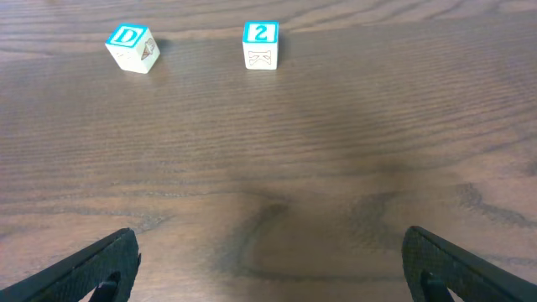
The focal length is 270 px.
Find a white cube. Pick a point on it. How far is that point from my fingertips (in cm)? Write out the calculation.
Where the fingertips would meet: at (265, 249), depth ≈ 9.5 cm
White cube: at (131, 44), depth ≈ 23.7 cm
Ahead = object depth - fingertip depth = 23.7 - 9.5 = 14.2 cm
Right of the fingertips ≈ -11.8 cm
Down from the fingertips ≈ -12.7 cm
Total distance = √(ahead² + right² + down²) = √(14.2² + (-11.8)² + (-12.7)²) = 22.4 cm
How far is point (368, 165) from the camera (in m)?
0.205
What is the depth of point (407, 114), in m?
0.226
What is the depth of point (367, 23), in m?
0.284
